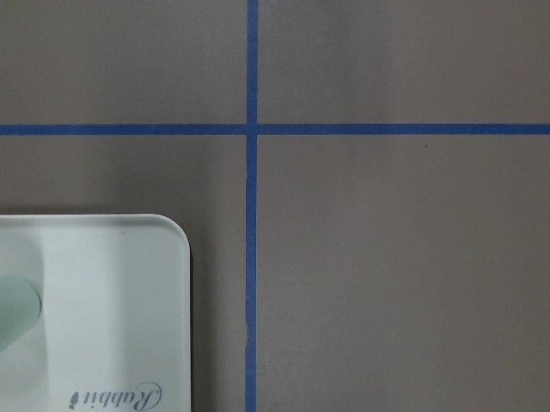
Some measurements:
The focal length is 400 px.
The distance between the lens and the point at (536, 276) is 0.379 m.
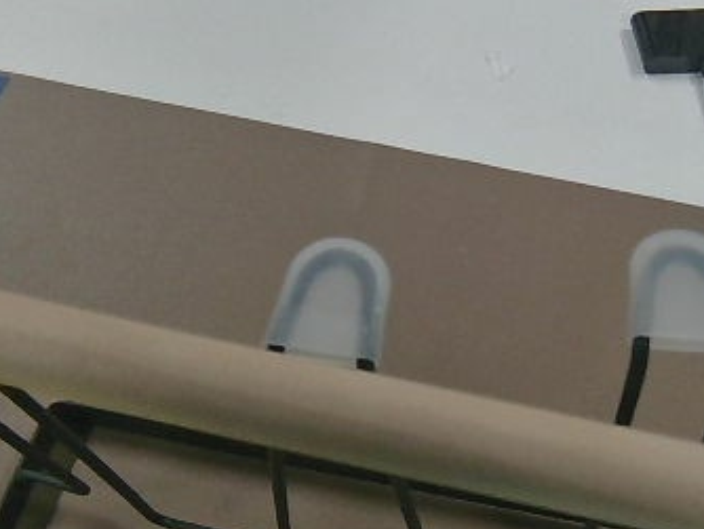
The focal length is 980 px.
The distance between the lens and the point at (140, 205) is 0.404 m.
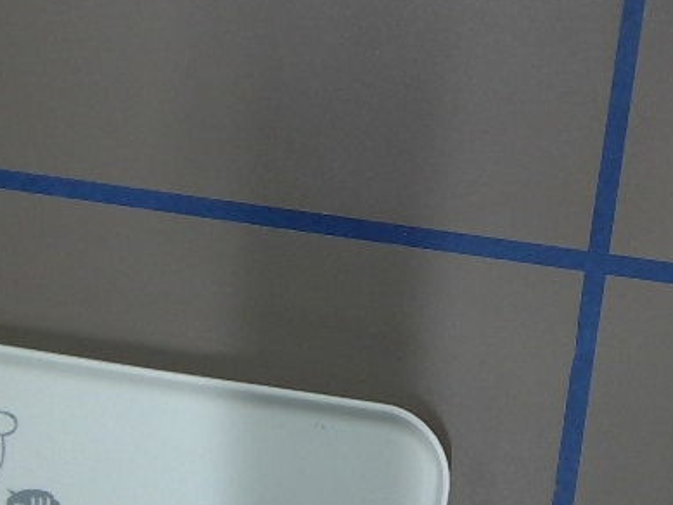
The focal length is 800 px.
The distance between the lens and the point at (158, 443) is 0.409 m.
